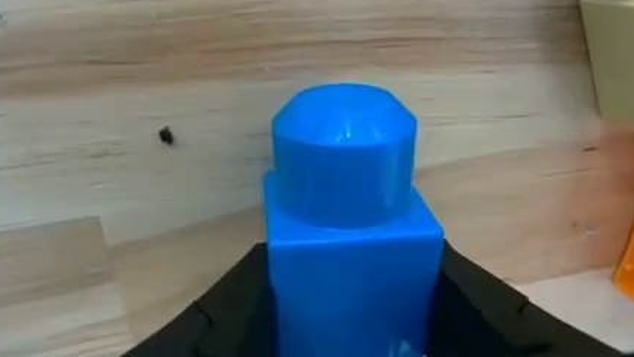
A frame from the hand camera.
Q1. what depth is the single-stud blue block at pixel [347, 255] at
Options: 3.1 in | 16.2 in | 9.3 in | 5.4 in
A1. 3.1 in

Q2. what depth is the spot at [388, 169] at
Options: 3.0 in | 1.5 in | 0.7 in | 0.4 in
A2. 3.0 in

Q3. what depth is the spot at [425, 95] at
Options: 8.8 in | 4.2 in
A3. 4.2 in

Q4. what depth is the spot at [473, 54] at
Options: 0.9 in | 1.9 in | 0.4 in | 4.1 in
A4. 4.1 in

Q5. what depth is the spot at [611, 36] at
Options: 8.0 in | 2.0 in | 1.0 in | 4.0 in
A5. 4.0 in

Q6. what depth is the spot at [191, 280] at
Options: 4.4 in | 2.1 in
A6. 4.4 in

